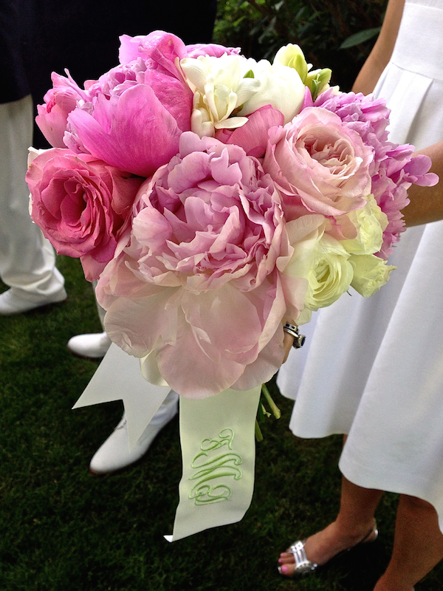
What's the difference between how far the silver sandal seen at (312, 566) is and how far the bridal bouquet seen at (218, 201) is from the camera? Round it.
61 cm.
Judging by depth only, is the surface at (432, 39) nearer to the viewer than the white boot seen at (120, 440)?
Yes.
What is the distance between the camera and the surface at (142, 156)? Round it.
46 cm.
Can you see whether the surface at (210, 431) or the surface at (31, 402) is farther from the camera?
The surface at (31, 402).
